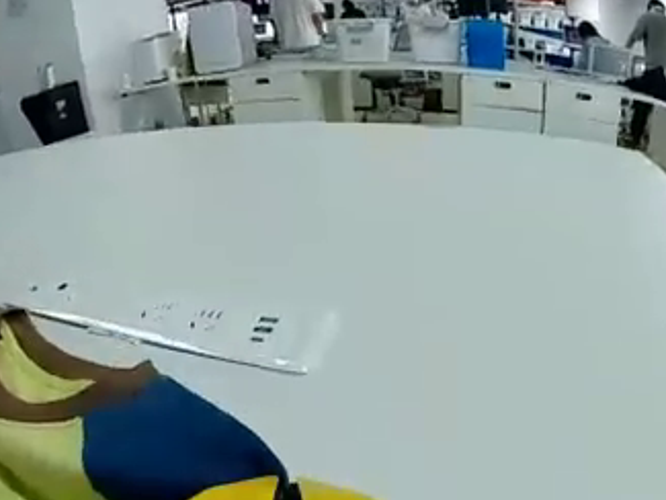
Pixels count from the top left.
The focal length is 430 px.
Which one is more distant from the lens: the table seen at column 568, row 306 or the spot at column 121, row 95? The spot at column 121, row 95, it's more distant.
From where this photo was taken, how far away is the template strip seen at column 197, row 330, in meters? Somewhere near 0.27 meters.
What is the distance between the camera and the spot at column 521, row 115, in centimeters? Roughly 177 centimeters.
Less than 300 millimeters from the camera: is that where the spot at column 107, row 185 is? no
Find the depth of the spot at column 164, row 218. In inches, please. About 17 inches from the camera.
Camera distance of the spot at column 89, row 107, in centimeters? Roughly 216 centimeters from the viewpoint.
